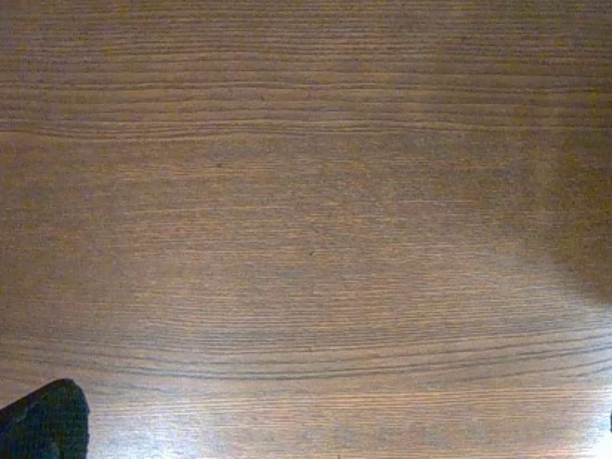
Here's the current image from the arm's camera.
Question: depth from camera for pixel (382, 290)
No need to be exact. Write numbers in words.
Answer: Thirty-two centimetres

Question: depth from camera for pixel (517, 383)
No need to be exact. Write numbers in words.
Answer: Thirty-two centimetres

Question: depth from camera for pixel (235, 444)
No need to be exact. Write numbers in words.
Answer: Thirty-five centimetres

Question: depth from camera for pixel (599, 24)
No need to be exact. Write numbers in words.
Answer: Twenty-eight centimetres

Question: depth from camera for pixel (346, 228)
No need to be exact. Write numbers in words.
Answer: Thirty-two centimetres

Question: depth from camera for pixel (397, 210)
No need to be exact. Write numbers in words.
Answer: Thirty-one centimetres

